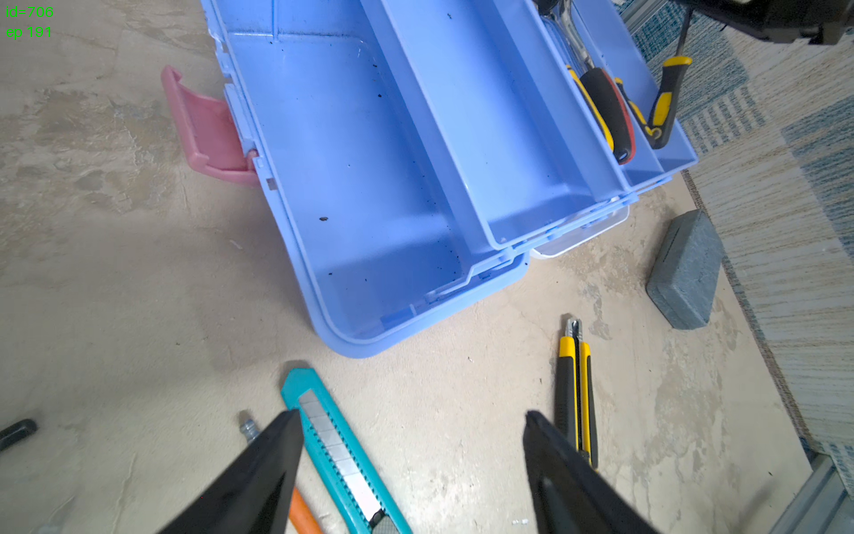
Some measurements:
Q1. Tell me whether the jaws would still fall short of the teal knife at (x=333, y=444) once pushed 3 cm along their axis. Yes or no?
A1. yes

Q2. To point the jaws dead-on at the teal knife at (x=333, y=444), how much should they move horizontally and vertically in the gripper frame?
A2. left: 4.7 cm, then down: 9.7 cm

